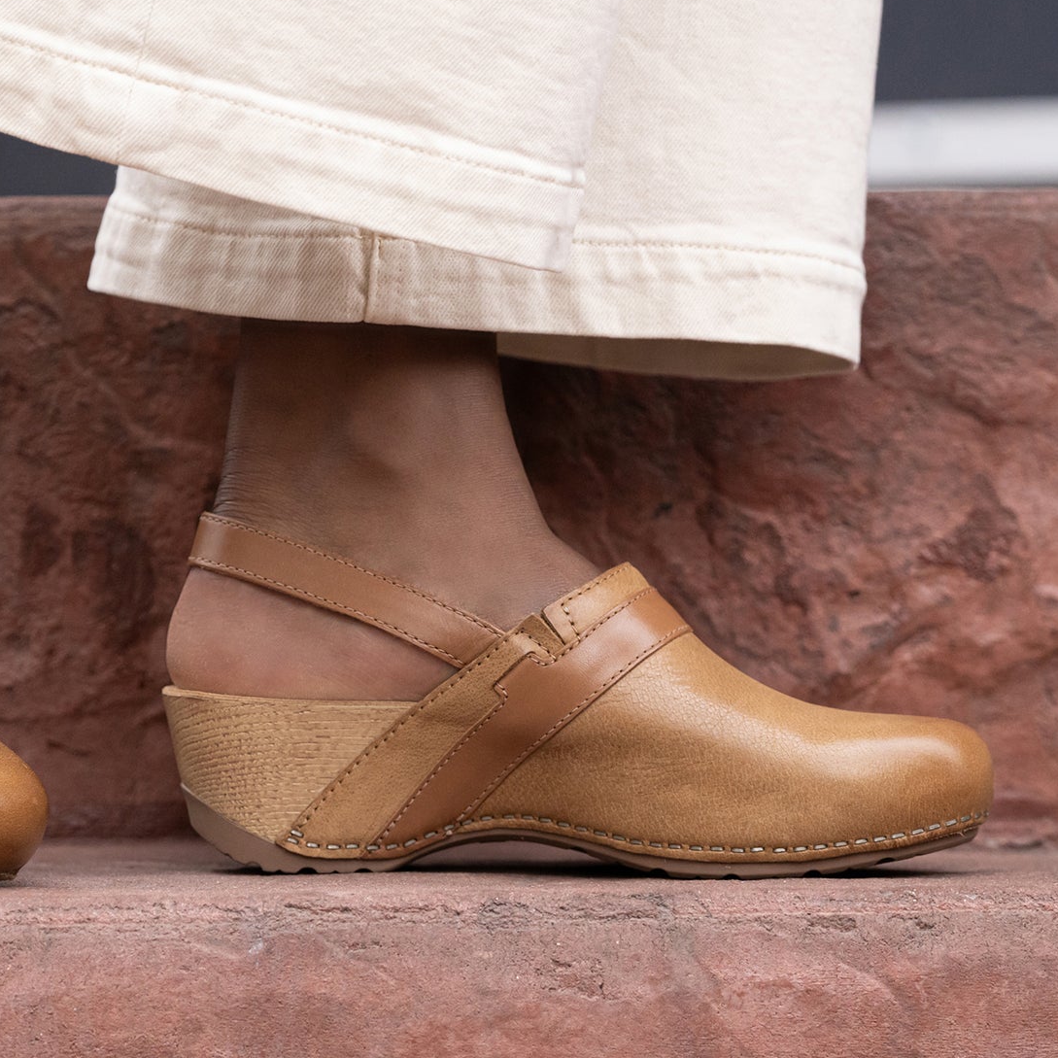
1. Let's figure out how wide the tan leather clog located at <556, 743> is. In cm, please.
The tan leather clog located at <556, 743>: about 8.1 centimeters.
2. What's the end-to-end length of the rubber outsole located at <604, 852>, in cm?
That's around 25.0 centimeters.
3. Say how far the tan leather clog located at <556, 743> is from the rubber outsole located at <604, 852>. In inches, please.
Somewhere around 1.6 inches.
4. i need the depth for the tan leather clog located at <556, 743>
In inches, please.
Somewhere near 38.4 inches.
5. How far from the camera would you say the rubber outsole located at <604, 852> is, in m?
The depth is 0.982 meters.
